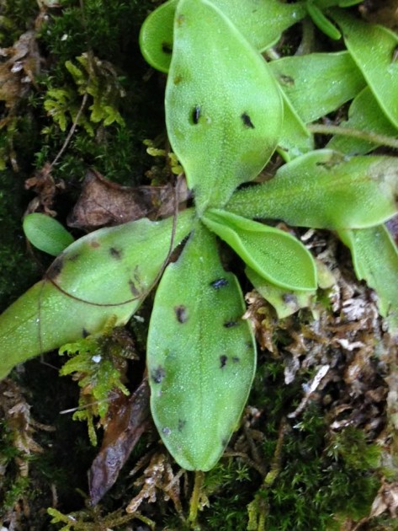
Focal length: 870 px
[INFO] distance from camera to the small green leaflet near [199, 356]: 17 cm.
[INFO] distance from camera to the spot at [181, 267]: 17 cm.
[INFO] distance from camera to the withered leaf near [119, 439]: 17 cm.
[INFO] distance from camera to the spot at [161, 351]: 17 cm.
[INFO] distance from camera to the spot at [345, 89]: 18 cm.
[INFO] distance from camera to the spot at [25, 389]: 17 cm.
